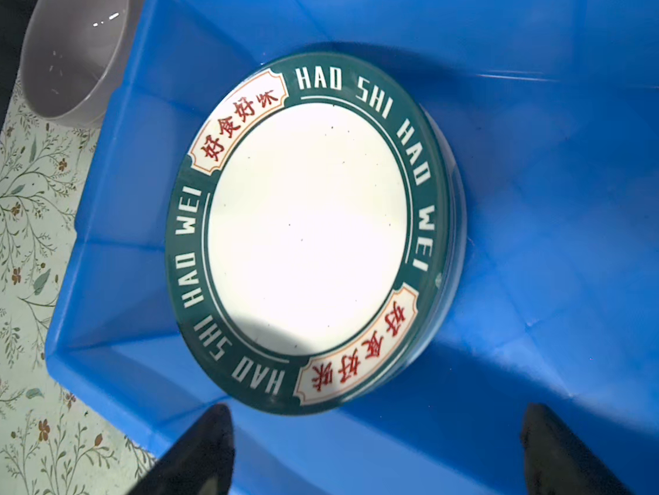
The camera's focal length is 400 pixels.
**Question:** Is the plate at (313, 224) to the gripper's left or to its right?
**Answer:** That's left.

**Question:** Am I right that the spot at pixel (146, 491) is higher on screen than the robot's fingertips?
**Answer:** No.

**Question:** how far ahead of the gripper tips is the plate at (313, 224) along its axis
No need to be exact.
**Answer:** Close to 16 cm.

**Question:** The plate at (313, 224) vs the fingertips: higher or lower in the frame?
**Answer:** The plate at (313, 224) is higher in the frame.

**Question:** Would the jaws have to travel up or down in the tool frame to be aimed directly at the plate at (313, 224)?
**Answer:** You'd move down.

